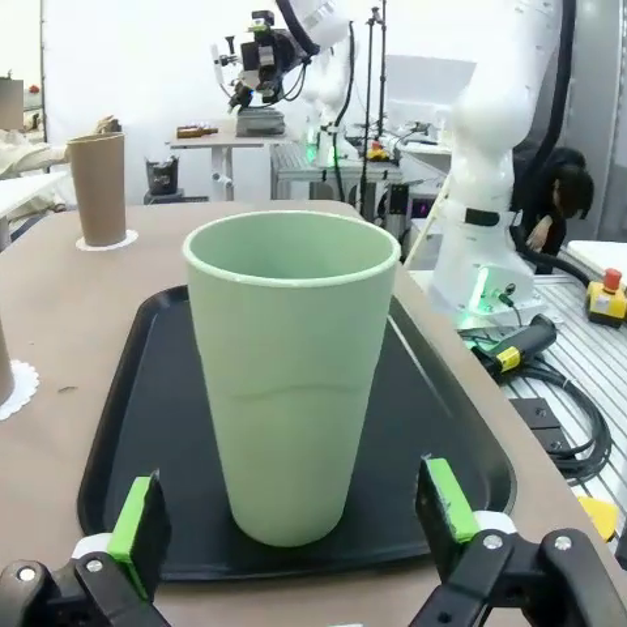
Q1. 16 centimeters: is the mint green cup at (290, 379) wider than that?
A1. Nope

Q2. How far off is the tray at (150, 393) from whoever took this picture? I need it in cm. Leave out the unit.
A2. 35

